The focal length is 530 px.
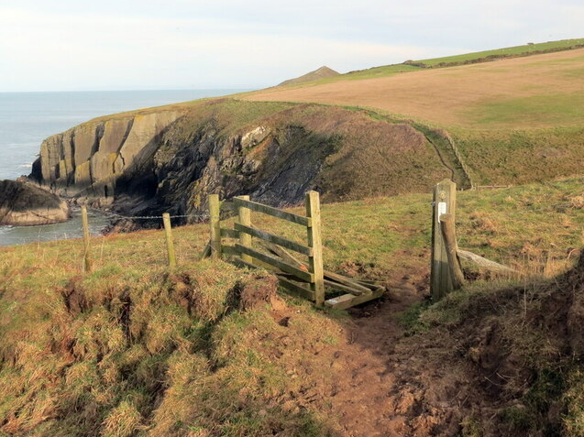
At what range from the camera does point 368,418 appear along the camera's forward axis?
632 cm

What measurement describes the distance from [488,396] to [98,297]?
6476 millimetres

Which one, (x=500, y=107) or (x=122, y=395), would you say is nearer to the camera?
(x=122, y=395)

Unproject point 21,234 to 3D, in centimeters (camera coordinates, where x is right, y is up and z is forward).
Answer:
(-2215, -127, 4250)

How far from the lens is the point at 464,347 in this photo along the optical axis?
7.16m

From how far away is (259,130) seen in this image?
49.3 meters

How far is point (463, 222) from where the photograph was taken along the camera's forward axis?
1513 cm

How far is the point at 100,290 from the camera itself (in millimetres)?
9237

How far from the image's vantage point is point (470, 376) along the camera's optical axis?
6.65 m

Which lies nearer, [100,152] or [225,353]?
[225,353]

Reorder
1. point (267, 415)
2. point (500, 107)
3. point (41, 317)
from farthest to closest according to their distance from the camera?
1. point (500, 107)
2. point (41, 317)
3. point (267, 415)

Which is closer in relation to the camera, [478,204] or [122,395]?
[122,395]

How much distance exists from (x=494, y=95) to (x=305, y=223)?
4546cm

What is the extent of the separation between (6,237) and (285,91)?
152ft

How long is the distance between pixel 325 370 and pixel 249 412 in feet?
4.17

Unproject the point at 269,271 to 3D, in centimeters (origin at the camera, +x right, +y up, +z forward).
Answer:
(-45, -107, 1062)

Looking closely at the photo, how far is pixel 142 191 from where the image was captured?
2296 inches

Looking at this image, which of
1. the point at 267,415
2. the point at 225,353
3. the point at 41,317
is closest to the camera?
the point at 267,415

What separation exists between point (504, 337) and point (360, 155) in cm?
2996

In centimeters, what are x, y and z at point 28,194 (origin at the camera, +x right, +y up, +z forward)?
(-2429, 220, 4782)

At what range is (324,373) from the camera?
7.26 meters

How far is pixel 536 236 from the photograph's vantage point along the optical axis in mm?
12765

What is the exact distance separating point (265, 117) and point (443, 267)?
44056 millimetres
